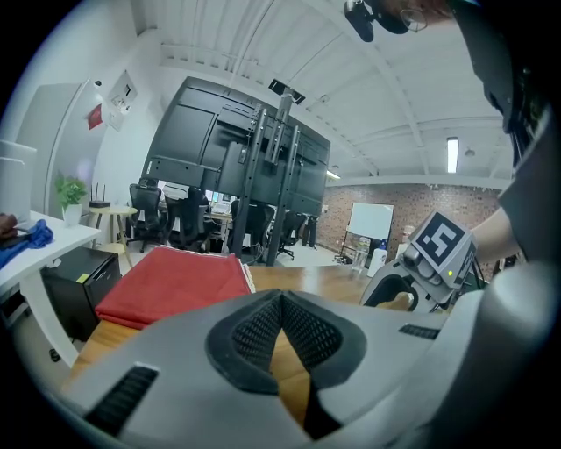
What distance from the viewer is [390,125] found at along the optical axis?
1754mm

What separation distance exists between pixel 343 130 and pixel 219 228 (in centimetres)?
348.3

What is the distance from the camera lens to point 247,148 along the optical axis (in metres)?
0.668

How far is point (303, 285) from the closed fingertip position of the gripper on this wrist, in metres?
0.338

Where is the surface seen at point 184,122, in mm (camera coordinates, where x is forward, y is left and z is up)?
(533, 528, 550)

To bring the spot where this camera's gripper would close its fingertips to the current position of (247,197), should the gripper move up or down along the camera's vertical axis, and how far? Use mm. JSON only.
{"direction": "up", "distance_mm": 173}

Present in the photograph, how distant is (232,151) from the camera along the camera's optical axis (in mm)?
658

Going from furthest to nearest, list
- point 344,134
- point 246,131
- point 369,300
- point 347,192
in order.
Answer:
point 347,192 > point 344,134 > point 246,131 > point 369,300

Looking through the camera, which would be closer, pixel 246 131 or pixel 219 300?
pixel 219 300

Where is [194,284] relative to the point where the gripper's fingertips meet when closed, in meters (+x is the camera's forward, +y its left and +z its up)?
(0.141, 0.201, -0.086)

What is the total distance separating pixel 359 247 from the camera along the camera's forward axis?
2.204ft

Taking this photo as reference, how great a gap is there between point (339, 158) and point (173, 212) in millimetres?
4287

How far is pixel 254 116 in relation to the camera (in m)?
0.629

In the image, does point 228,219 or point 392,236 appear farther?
point 392,236

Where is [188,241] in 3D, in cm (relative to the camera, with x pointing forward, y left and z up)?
(149.5, 118.4, -24.9)

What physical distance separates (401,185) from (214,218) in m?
4.825

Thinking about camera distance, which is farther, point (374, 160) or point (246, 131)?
point (374, 160)

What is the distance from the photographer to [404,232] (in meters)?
2.675

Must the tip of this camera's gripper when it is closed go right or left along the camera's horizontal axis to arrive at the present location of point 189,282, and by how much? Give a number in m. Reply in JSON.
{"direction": "left", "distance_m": 0.213}

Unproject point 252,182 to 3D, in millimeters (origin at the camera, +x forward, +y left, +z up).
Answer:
(633, 141, 194)

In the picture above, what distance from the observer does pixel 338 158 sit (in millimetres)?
3693

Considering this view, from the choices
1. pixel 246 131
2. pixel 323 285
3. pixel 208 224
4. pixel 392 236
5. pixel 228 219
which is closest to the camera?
pixel 323 285

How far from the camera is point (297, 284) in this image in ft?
1.315

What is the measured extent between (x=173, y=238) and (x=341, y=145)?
360.2 centimetres

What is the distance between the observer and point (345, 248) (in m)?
4.020

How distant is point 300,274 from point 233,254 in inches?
10.32

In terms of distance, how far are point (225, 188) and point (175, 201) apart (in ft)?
3.949
